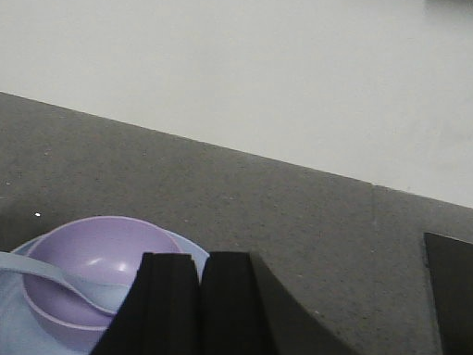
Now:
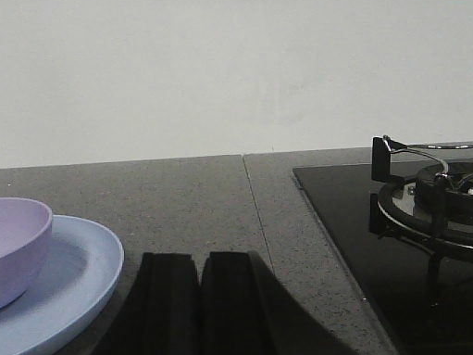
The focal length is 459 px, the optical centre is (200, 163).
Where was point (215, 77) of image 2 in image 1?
[373, 101]
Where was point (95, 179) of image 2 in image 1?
[221, 173]
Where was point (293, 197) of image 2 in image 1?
[416, 278]
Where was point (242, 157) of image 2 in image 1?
[373, 188]
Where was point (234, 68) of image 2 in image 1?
[398, 98]
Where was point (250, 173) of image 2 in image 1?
[376, 220]
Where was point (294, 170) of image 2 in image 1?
[426, 234]
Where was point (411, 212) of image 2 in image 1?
out of view
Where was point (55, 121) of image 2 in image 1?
[197, 98]
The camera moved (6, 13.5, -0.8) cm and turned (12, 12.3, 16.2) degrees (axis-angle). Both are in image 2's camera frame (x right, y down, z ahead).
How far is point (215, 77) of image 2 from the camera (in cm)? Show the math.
Match in image 1: (373, 101)
Lens distortion: small
Corrected for the turn = (373, 101) rotated by (-12, -12.3, -16.2) degrees = (258, 168)
Shift in y = 168 − 77 = 91 px
Pixels from centre = 168 − 163 = 5 px
Depth = (focal length × move down − pixels from centre × move ahead) ÷ shift = (459 × 13.5 − 5 × (-0.8)) ÷ 91 = (6196.5 − (-4)) ÷ 91 = 6200.5 ÷ 91 = 68.1 cm
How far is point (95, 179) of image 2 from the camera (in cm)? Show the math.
Match in image 1: (221, 173)
Lens distortion: small
Corrected for the turn = (221, 173) rotated by (-12, -12.3, -16.2) degrees = (138, 279)
Shift in y = 279 − 179 = 100 px
Pixels from centre = 279 − 163 = 116 px
Depth = (focal length × move down − pixels from centre × move ahead) ÷ shift = (459 × 13.5 − 116 × (-0.8)) ÷ 100 = (6196.5 − (-92.8)) ÷ 100 = 6289.3 ÷ 100 = 62.9 cm
